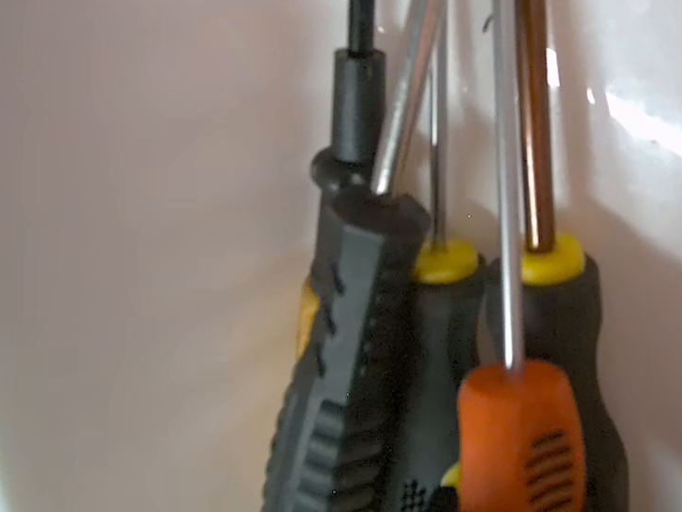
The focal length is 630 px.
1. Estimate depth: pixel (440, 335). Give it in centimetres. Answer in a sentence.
The camera is separated from pixel (440, 335) by 9.3 centimetres.
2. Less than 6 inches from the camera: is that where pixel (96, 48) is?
yep
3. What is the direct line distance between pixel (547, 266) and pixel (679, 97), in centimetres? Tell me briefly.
Straight-line distance, pixel (547, 266) to pixel (679, 97): 2.9 centimetres.
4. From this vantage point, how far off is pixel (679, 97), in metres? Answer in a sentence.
The estimated depth of pixel (679, 97) from the camera is 0.076 metres.
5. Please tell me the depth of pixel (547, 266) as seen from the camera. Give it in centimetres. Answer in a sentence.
Relative to the camera, pixel (547, 266) sits at a depth of 8.3 centimetres.
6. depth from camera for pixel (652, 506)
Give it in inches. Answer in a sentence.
Pixel (652, 506) sits 4.3 inches from the camera.
